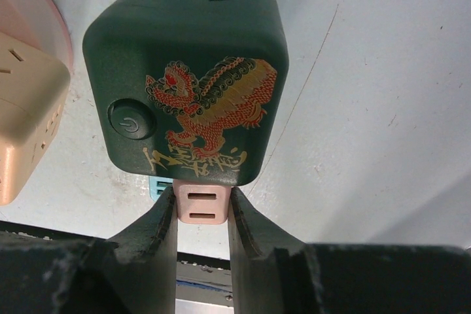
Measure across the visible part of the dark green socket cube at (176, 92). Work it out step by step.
Real size ≈ 5.5 cm
Edge pixels: (93, 92), (281, 92)
Size in pixels = 281 - 93 = 188 px
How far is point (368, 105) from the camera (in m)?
0.175
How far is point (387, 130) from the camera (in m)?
0.188
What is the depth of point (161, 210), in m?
0.106
